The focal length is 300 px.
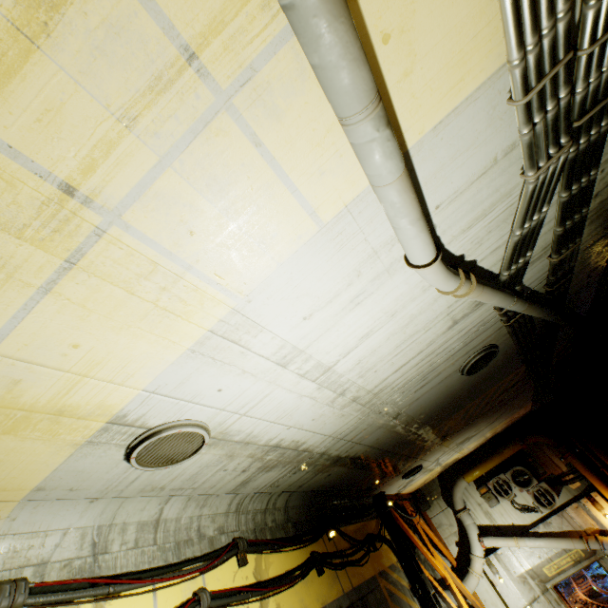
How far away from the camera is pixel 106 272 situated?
186 centimetres

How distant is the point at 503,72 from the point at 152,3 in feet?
7.29

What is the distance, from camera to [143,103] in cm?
143

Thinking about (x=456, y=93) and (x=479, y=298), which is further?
(x=479, y=298)

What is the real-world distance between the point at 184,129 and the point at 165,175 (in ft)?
0.85

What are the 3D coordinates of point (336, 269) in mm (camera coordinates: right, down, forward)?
(288, -305, 2672)

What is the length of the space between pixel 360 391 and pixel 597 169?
148 inches

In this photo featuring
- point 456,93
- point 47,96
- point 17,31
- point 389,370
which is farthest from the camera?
point 389,370

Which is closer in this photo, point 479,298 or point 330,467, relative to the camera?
point 479,298

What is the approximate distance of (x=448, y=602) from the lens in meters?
9.59

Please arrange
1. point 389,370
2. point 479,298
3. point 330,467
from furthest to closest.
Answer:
point 330,467 > point 389,370 > point 479,298

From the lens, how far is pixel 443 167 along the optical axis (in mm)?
2434

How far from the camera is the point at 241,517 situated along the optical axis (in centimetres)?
530

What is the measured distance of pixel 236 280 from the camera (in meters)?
2.30

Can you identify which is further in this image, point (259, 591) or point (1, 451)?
point (259, 591)

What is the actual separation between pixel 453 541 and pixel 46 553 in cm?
1540

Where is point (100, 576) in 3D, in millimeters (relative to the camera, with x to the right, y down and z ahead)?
(-2186, 2920, 3262)

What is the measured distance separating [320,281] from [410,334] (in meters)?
1.96

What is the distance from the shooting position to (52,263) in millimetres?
1704

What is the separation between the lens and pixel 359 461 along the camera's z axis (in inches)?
276

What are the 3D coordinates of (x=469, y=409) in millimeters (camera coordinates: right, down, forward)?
(4541, 2902, 8328)

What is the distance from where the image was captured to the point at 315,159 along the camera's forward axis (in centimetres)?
195

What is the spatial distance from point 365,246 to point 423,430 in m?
6.72
